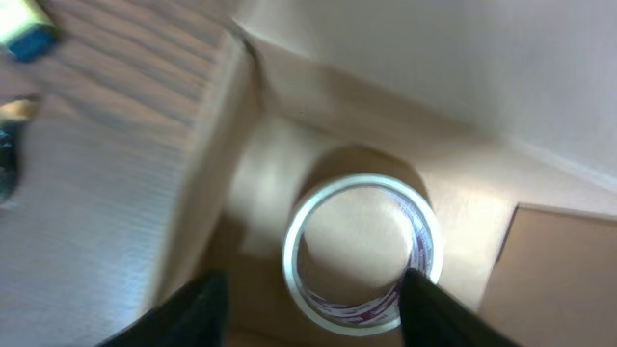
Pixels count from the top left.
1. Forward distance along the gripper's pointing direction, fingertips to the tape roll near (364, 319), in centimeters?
5.5 cm ahead.
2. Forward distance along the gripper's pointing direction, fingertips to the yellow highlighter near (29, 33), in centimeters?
9.8 cm ahead.
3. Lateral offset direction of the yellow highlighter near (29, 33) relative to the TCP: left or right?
From what I can see, left.
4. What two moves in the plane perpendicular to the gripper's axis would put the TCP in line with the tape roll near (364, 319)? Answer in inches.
Aligning the claw with the tape roll near (364, 319) in the end effector's frame takes 1.3 in to the right and 3.3 in down.
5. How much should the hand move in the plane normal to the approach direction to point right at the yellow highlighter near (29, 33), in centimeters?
You'd move 14.0 cm to the left and 6.7 cm up.
